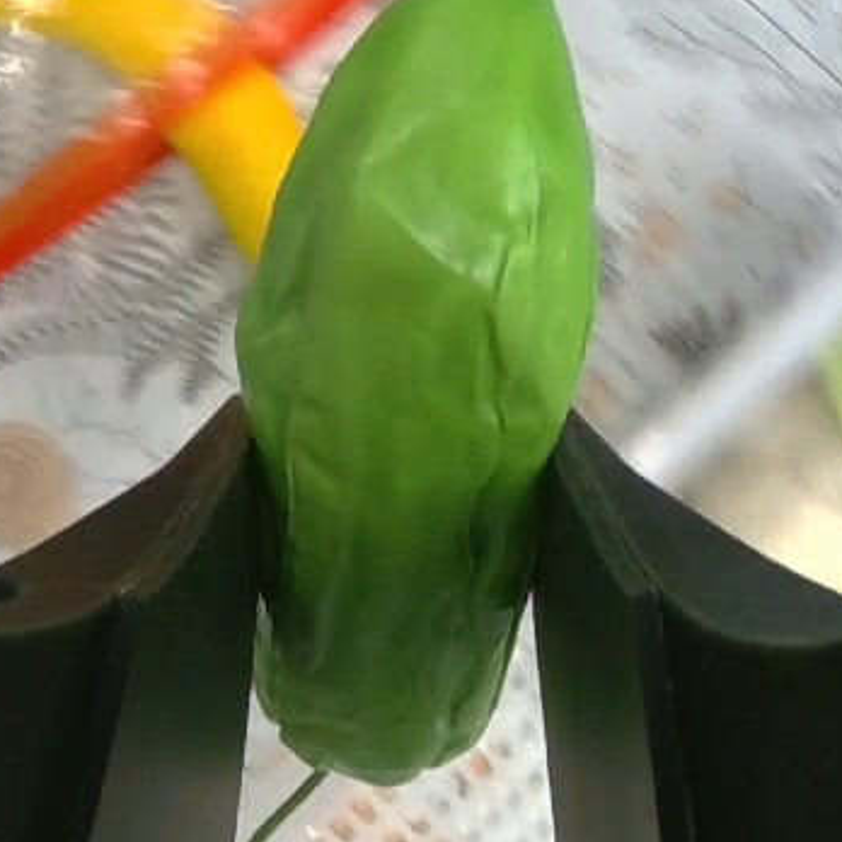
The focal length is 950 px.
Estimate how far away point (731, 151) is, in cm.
32.2
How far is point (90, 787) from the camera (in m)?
0.061
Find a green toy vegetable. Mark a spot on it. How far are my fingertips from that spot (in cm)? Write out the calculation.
Where the fingertips would meet: at (403, 416), depth ≈ 14.9 cm
Green toy vegetable: at (417, 310), depth ≈ 9.8 cm
Ahead = object depth - fingertip depth = 9.8 - 14.9 = -5.1 cm
Right of the fingertips ≈ 0.2 cm
Down from the fingertips ≈ -1.7 cm
Straight-line distance = sqrt(ahead^2 + right^2 + down^2) = sqrt((-5.1)^2 + 0.2^2 + (-1.7)^2) = 5.4 cm
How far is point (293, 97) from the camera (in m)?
0.300
